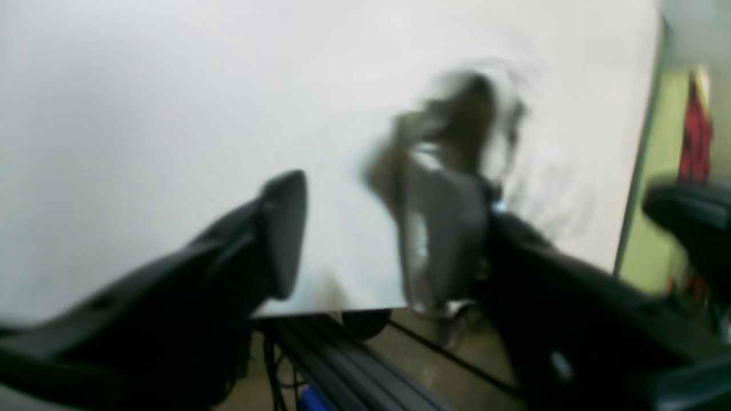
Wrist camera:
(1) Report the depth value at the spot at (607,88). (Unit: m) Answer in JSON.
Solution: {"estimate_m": 0.41}
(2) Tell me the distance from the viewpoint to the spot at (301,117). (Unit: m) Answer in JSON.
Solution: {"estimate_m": 0.17}
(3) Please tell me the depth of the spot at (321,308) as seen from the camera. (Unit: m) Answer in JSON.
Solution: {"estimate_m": 0.19}
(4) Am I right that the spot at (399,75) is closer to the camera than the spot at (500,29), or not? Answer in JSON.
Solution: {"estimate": true}
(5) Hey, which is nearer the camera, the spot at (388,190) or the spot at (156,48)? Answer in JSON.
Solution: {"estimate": "spot at (156,48)"}
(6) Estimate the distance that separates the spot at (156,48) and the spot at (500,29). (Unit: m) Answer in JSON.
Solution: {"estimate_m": 0.26}
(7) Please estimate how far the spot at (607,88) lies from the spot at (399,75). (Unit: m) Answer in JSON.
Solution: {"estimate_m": 0.37}
